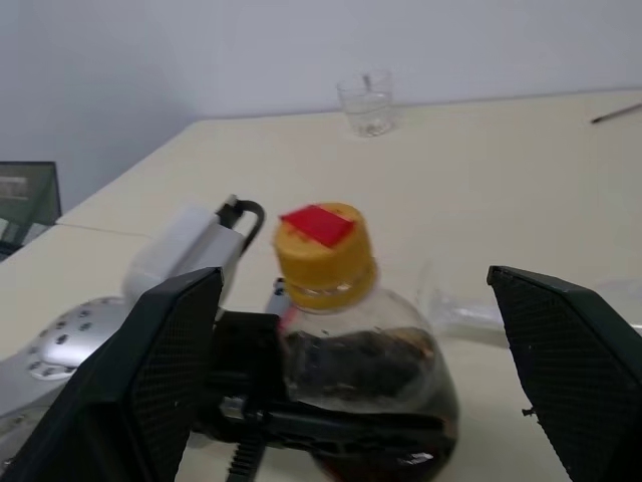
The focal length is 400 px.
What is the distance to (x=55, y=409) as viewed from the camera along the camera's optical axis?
0.056 meters

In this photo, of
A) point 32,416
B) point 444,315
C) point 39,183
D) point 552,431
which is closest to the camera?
point 552,431

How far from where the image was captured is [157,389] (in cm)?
6.4

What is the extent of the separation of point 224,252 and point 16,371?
0.147 meters

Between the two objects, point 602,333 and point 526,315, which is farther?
point 526,315

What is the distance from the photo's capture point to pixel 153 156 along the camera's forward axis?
0.816 m

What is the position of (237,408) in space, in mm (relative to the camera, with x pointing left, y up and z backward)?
(31, -68, -162)

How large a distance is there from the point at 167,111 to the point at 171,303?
3.090 ft

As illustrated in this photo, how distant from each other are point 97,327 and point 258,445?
105mm

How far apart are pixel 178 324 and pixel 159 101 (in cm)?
94.7

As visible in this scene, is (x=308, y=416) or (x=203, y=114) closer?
(x=308, y=416)

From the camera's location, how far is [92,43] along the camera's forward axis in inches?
33.95

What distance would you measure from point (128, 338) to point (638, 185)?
1.544ft

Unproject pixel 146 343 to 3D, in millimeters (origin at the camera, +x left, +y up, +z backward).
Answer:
(27, -16, -64)

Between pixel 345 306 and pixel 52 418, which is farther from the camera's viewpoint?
pixel 345 306

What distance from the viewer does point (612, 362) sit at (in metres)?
0.061

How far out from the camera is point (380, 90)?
595 mm

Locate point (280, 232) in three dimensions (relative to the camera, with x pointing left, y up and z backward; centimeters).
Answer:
(1.0, 0.3, -12.1)

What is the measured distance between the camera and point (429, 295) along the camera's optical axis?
1.100 ft

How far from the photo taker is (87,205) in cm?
71.0

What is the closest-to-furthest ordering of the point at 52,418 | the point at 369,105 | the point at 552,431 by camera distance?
the point at 52,418 < the point at 552,431 < the point at 369,105

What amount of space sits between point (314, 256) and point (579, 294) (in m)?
0.063

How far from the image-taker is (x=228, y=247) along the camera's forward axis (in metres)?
0.162
